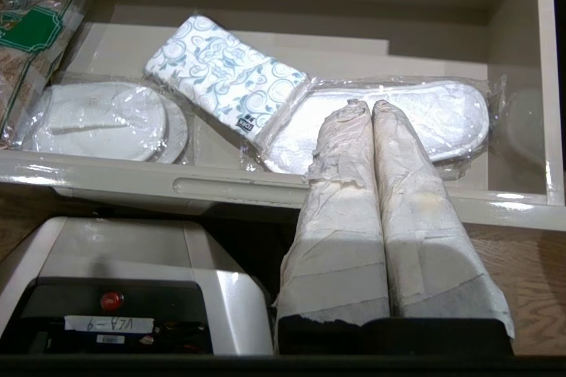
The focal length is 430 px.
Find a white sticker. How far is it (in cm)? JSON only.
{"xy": [77, 323], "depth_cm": 60.4}
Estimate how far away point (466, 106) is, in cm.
49.0
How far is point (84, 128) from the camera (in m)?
0.482
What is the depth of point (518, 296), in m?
0.843
